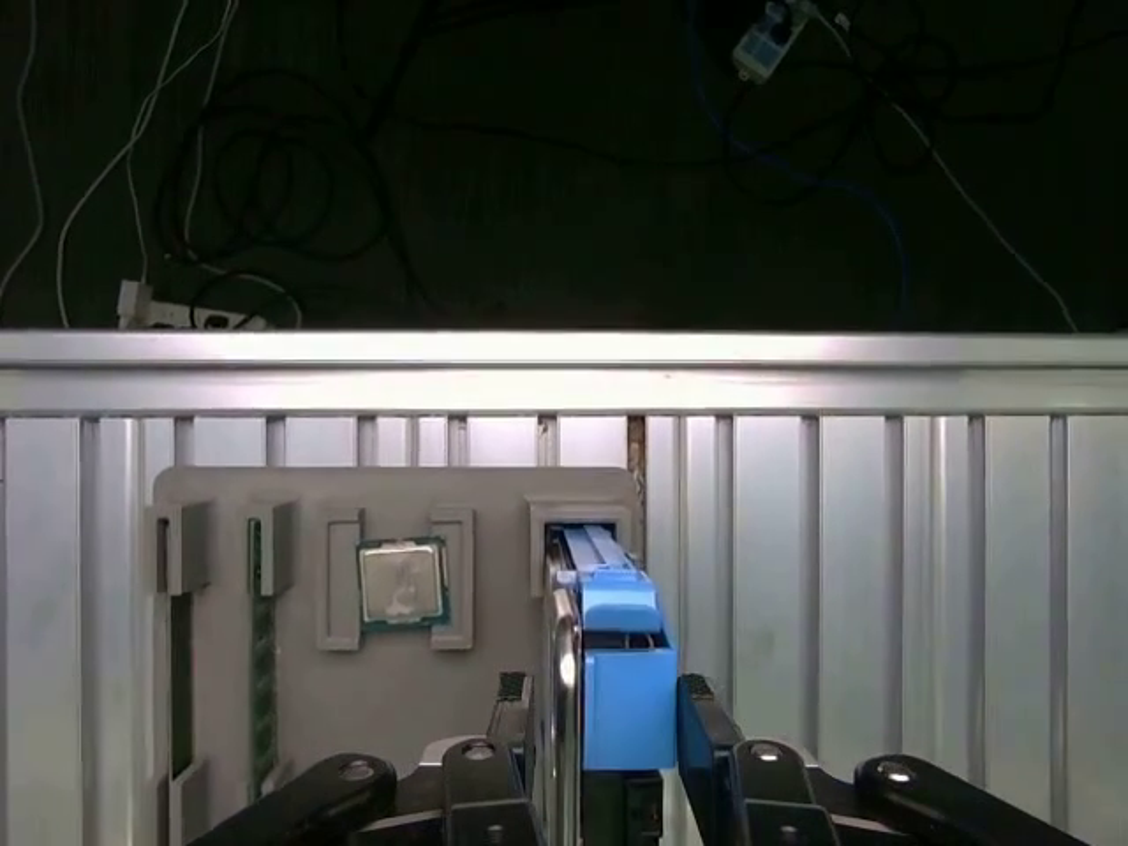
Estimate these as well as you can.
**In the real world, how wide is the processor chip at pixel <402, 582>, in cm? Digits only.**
3.5

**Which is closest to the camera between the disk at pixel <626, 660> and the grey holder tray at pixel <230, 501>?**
disk

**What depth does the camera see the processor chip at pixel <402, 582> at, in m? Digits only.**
0.287

